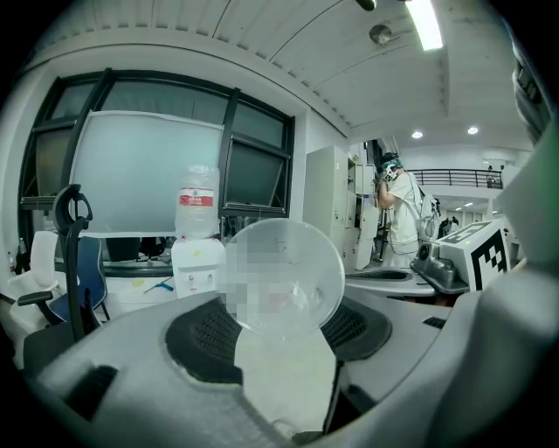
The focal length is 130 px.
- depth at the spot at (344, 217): 1432 millimeters.
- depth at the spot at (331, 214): 1281 millimeters.
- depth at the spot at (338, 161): 1298 millimeters.
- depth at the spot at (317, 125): 1705 millimeters.
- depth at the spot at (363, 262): 1903 millimeters.
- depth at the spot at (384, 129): 1702 millimeters.
